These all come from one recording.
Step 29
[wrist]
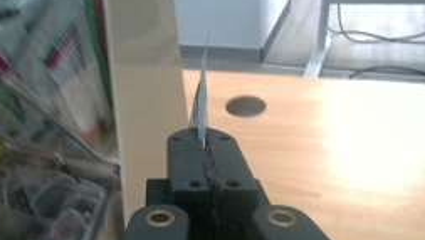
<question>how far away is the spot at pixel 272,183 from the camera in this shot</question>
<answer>The camera sees the spot at pixel 272,183 at a depth of 0.354 m.</answer>
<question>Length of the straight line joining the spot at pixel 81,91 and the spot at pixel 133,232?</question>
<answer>The Euclidean distance from the spot at pixel 81,91 to the spot at pixel 133,232 measures 0.125 m.</answer>
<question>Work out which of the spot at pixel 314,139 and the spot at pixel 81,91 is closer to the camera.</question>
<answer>Out of the spot at pixel 314,139 and the spot at pixel 81,91, closest to the camera is the spot at pixel 81,91.</answer>
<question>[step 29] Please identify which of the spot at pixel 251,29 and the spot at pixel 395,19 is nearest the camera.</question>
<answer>In the comparison between the spot at pixel 251,29 and the spot at pixel 395,19, the closer to the camera is the spot at pixel 251,29.</answer>
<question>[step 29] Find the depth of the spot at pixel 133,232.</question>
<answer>From where the picture was taken, the spot at pixel 133,232 is about 0.064 m away.</answer>
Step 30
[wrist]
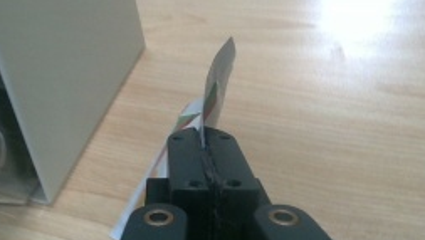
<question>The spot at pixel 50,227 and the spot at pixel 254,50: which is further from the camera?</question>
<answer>Of the spot at pixel 50,227 and the spot at pixel 254,50, the more distant from the viewpoint is the spot at pixel 254,50.</answer>
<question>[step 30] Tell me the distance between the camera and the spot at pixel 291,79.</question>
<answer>As far as I can tell, the spot at pixel 291,79 is 0.211 m from the camera.</answer>
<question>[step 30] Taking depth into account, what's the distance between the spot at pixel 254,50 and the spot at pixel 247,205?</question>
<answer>The real-world distance between the spot at pixel 254,50 and the spot at pixel 247,205 is approximately 0.164 m.</answer>
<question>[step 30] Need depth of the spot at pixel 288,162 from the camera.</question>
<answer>Seen from the camera, the spot at pixel 288,162 lies at a depth of 0.173 m.</answer>
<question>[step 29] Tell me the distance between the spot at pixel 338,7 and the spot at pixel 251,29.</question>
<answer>From the spot at pixel 338,7 to the spot at pixel 251,29 it is 0.859 m.</answer>
